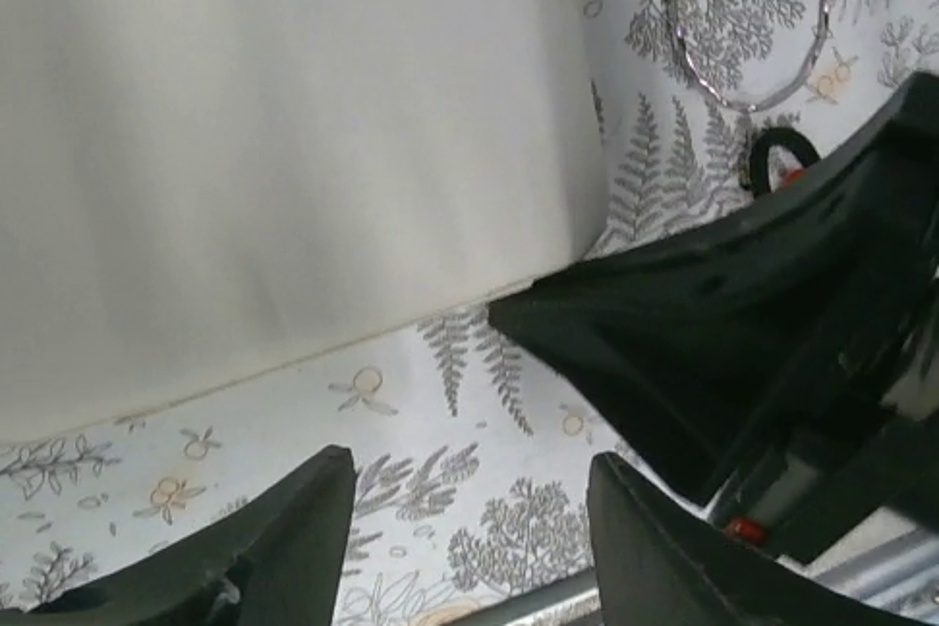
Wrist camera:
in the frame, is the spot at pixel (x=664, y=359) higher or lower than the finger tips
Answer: Higher.
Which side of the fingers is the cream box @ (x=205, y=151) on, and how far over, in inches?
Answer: 2.0 inches left.
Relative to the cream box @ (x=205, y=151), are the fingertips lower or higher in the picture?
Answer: Lower.
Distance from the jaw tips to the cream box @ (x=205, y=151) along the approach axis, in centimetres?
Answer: Around 4.6 centimetres.
